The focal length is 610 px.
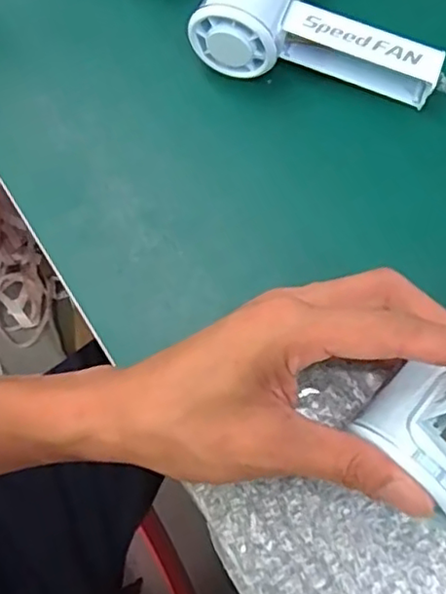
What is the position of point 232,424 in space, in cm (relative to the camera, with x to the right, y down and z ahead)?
(0.3, 4.8, 25.3)

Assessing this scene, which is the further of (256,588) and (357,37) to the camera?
(357,37)

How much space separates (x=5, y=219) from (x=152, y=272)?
83.7 centimetres

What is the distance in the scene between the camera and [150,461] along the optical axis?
26.7 centimetres

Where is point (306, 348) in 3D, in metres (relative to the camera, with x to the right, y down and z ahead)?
(0.033, 0.018, 0.250)

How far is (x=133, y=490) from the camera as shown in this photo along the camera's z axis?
0.568 meters

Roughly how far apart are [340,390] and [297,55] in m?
0.205

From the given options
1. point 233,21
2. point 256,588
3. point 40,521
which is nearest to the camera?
point 256,588

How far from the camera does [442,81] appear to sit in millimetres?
373

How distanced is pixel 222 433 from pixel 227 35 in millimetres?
233

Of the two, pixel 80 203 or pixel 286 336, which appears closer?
pixel 286 336

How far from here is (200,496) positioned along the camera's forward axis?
311mm

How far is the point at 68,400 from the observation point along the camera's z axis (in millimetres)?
281

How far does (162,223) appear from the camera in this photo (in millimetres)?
355

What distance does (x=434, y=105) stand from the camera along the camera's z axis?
372 millimetres

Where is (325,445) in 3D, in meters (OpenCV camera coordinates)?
(0.040, 0.056, 0.256)

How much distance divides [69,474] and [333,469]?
0.333m

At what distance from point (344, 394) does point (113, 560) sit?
298mm

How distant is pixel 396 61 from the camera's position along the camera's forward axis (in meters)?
0.352

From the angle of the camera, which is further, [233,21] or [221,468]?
[233,21]

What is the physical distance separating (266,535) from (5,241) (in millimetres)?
934

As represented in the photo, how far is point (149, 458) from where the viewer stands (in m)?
0.266

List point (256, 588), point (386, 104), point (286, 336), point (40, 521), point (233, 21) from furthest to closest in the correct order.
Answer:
point (40, 521) > point (386, 104) > point (233, 21) > point (256, 588) > point (286, 336)
